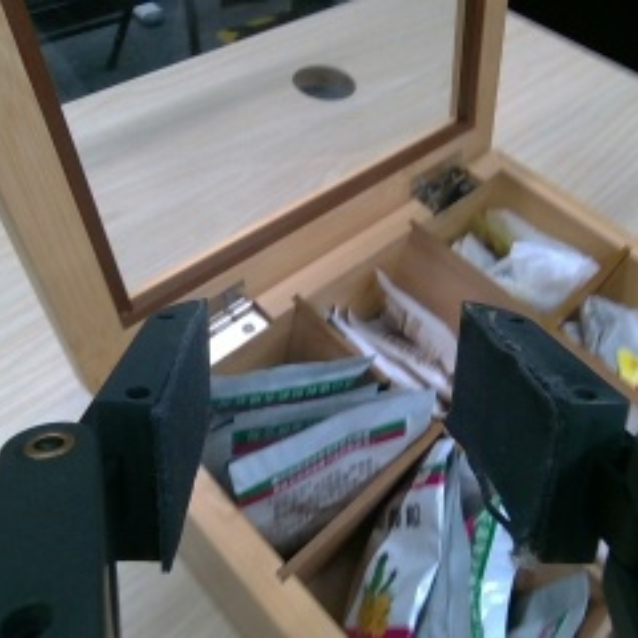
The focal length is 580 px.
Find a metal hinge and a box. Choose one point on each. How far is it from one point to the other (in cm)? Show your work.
Metal hinge: pixel (237, 322), depth ≈ 21.0 cm
Box: pixel (301, 187), depth ≈ 22.6 cm
Difference across the image ≈ 5.8 cm
Depth difference = 22.6 − 21.0 = 1.6 cm
Distance = √(difference across the image² + depth difference²) = √(5.8² + 1.6²) = 6.0 cm
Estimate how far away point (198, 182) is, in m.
0.201
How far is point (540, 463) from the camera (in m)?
0.077
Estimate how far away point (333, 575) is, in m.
0.219
